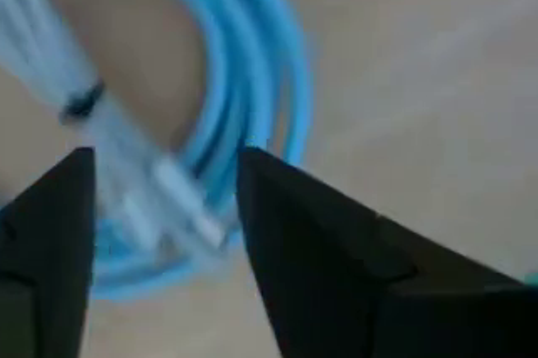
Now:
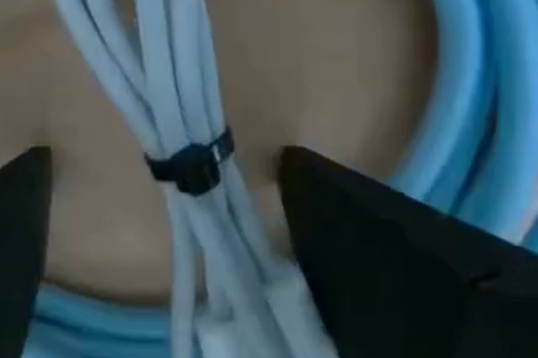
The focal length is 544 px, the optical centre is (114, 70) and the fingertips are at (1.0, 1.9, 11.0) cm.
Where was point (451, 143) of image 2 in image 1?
[222, 88]
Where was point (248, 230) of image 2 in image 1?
[131, 133]
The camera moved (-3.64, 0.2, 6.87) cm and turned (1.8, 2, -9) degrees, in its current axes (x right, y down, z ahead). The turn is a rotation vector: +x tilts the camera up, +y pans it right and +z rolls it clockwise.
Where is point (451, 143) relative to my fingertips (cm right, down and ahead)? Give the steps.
In image 1: (222, 88)
Lens distortion: small
With the camera's turn undone = (222, 88) rotated by (-1.8, -2, 9) degrees = (197, 120)
Parallax in x = 197 - 451 = -254 px
Pixels from centre = 197 - 114 = 83 px
Depth = (focal length * move right - pixels from centre * move ahead) / parallax = (544 * (-3.64) - 83 * 6.87) / (-254) = (-1980.16 - 570.21) / (-254) = -2550.37 / (-254) = 10.0 cm
Right of the camera = (x - centre x) * depth / focal length = (451 - 114) * 10.0 / 544 = 6.2 cm
Down from the camera = (y - centre y) * depth / focal length = (143 - 70) * 10.0 / 544 = 1.3 cm
From the fingertips = (right, down, depth) - fingertips = (6.2, 1.3, 10.0) - (1.0, 1.9, 11.0) = (5.2, -0.6, -1.0) cm
Would closing now pinch that exact spot? no
